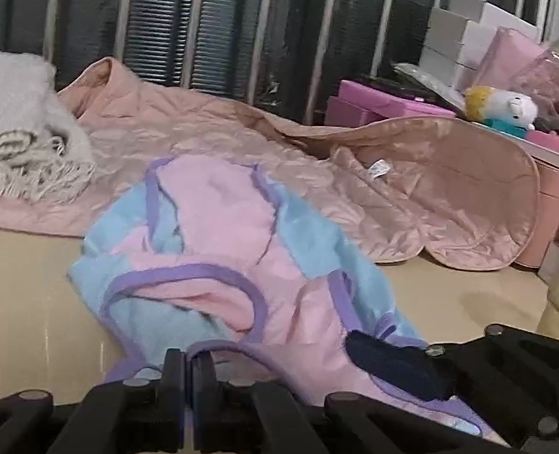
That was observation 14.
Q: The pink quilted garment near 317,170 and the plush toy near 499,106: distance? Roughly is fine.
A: ~293 mm
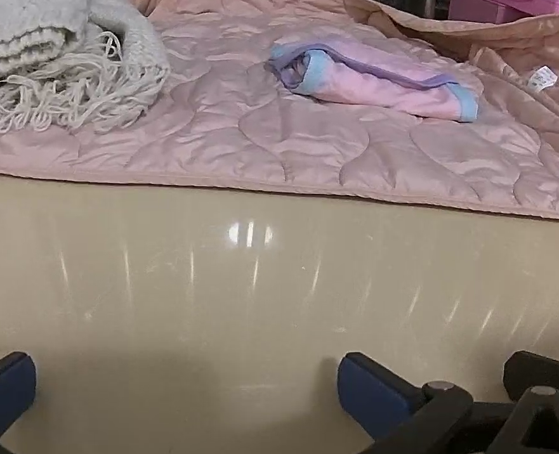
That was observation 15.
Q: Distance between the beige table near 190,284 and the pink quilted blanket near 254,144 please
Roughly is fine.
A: ~122 mm
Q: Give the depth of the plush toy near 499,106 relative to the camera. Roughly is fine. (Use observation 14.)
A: ~619 mm
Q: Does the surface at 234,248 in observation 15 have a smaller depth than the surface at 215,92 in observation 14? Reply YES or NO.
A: YES
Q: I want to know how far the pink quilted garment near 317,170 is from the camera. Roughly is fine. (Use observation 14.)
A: ~699 mm
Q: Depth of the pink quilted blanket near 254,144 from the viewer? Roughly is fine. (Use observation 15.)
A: ~285 mm
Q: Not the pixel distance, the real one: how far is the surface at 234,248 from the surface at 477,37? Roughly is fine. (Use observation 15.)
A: ~482 mm
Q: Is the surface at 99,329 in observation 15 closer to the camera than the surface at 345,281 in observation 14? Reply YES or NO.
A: YES
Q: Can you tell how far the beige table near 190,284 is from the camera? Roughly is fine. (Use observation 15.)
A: ~190 mm
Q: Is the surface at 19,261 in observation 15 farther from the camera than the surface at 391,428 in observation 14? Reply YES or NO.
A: YES
